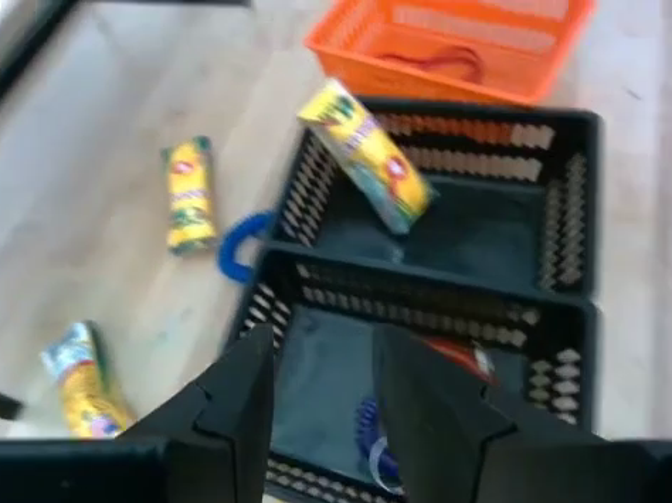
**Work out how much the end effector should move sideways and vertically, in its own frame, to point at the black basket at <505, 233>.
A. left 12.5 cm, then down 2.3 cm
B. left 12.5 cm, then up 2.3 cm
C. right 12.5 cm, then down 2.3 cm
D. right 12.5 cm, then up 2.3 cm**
C

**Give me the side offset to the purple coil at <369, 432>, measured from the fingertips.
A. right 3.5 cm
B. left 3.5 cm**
A

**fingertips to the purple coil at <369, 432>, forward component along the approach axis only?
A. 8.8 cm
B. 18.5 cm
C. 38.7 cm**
A

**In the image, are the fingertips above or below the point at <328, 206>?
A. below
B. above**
A

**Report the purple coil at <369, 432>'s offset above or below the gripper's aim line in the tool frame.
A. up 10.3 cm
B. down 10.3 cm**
B

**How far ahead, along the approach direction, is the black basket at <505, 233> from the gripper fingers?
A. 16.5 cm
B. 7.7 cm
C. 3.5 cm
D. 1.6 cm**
A

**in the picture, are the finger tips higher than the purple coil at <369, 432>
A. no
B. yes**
B

